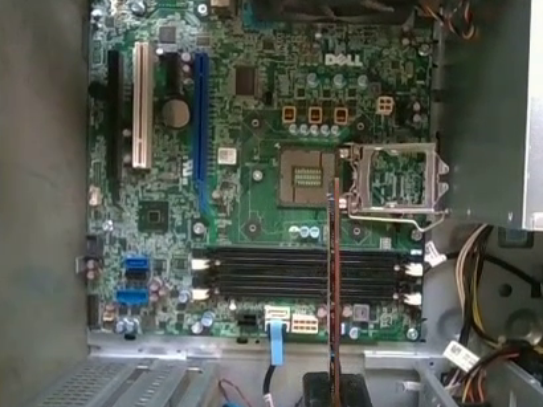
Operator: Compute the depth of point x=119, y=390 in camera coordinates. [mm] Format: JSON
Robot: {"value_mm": 326}
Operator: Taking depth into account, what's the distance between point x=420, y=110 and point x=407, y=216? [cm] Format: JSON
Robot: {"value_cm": 7.6}
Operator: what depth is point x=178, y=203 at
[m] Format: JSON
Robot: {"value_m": 0.382}
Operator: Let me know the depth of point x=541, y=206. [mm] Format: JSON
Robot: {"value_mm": 230}
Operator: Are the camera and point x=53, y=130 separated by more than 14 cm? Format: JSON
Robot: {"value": true}
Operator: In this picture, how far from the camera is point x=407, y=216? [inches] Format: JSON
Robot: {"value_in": 14.2}
